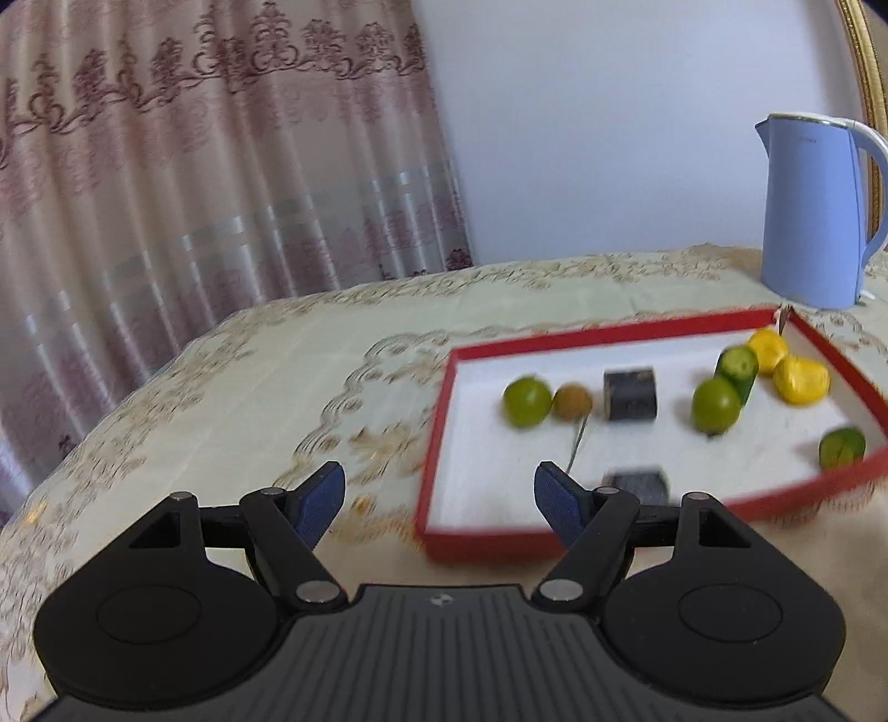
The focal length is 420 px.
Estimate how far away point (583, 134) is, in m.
1.022
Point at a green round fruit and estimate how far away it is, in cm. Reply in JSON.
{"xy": [525, 397], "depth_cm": 27.0}
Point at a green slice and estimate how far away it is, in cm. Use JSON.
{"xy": [738, 362], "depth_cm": 23.7}
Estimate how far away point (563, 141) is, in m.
1.057
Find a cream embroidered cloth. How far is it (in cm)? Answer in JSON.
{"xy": [294, 384], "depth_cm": 42.2}
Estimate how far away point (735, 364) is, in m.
0.237
